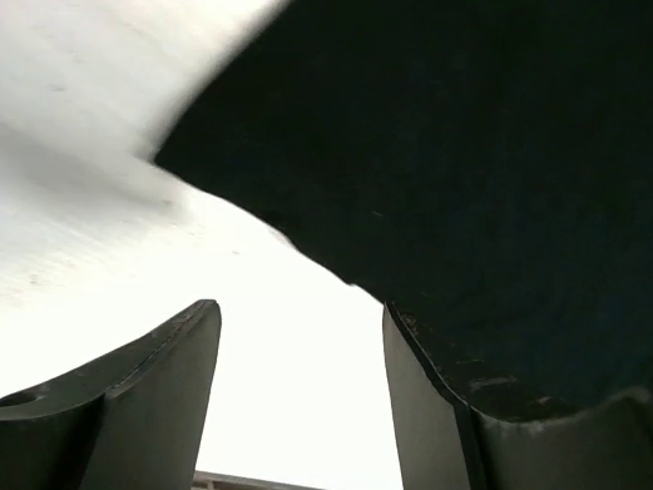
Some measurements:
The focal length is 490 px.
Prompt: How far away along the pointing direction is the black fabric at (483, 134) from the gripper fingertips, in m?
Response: 0.072 metres

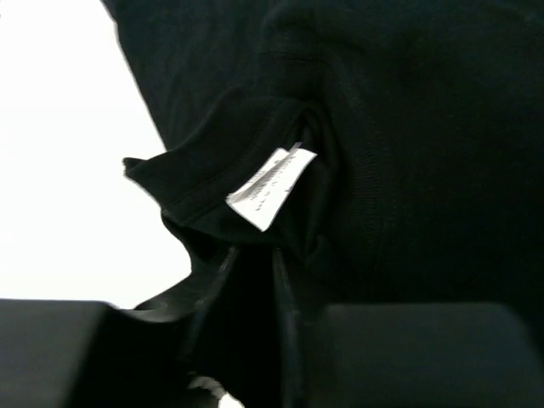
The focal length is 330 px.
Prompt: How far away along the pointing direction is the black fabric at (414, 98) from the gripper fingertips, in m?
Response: 0.017 metres

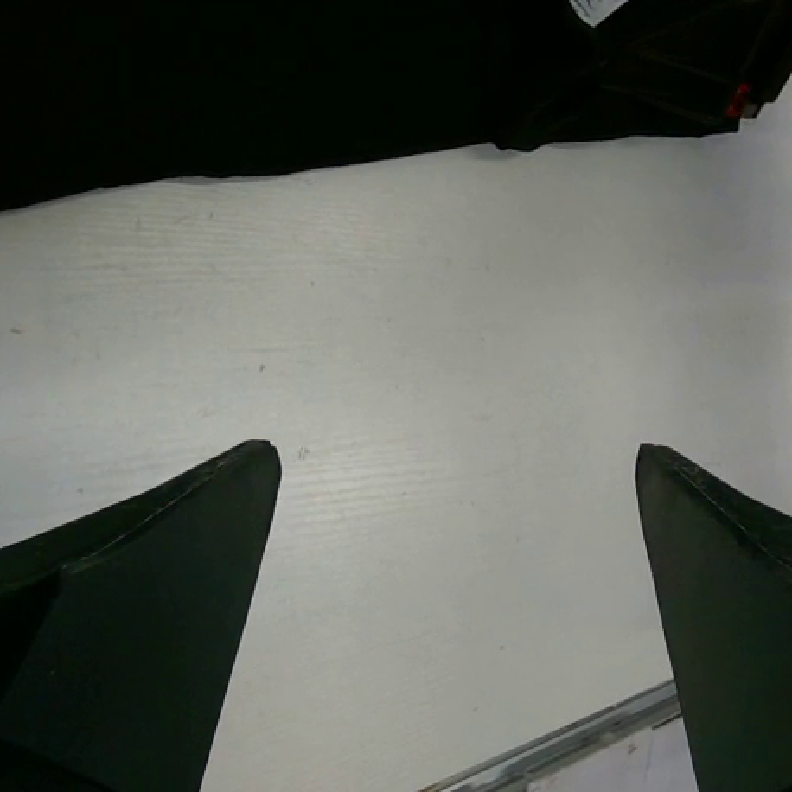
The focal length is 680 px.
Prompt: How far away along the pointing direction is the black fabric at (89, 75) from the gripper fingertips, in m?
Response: 0.170 metres

